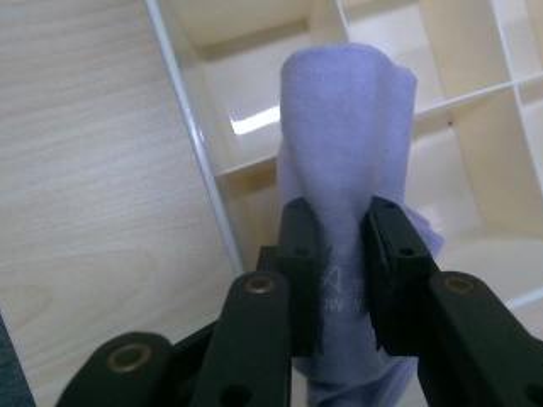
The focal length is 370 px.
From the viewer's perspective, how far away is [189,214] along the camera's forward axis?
0.578 feet

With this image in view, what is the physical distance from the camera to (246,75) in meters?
0.174

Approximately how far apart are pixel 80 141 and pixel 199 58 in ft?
0.215

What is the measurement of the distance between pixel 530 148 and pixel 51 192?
0.202 m

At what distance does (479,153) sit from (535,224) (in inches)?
1.62

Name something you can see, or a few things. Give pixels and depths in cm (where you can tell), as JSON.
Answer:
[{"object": "cream divided box", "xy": [530, 102], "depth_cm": 18.0}, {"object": "pale lilac cloth", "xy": [348, 144]}]

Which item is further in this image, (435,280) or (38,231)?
(38,231)

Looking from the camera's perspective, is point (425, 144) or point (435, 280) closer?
point (435, 280)

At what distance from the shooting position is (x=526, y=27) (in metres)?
0.179

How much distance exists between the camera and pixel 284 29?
0.174m

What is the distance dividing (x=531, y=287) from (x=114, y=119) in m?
0.178

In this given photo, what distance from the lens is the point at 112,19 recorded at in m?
0.172

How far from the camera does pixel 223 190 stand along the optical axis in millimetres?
113

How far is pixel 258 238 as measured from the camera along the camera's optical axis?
6.89 inches

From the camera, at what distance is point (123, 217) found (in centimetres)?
17.5

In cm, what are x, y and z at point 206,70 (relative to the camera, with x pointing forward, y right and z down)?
(17.3, -3.0, -6.1)

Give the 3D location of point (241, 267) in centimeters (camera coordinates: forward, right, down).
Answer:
(9.6, -0.7, 1.6)
